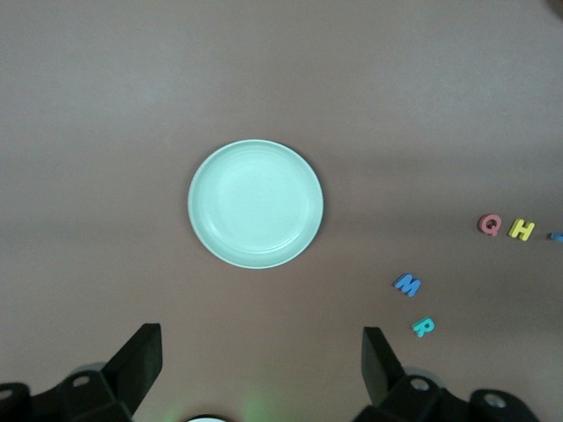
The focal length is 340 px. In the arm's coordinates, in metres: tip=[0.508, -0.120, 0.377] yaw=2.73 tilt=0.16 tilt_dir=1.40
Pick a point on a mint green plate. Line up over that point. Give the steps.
Mint green plate: pixel (255, 197)
Where the gripper would land: (267, 197)
Offset right in the picture ~ -0.019 m
Offset up in the picture ~ 0.001 m
Picture right, in the arm's axes = (cos(yaw), sin(yaw)) = (cos(2.73), sin(2.73)) = (-0.916, 0.400)
Picture up, in the arm's axes = (-sin(yaw), cos(yaw)) = (-0.400, -0.916)
Move = offset right * picture right + offset up * picture up = -0.019 * (-0.916, 0.400) + 0.001 * (-0.400, -0.916) = (0.017, -0.009) m
New position = tip + move = (0.508, -0.120) + (0.017, -0.009) = (0.525, -0.129) m
Distance to move = sqrt(0.017**2 + (-0.009)**2) = 0.019 m
Lined up already (within 0.02 m)? 0.019 < 0.02, so yes
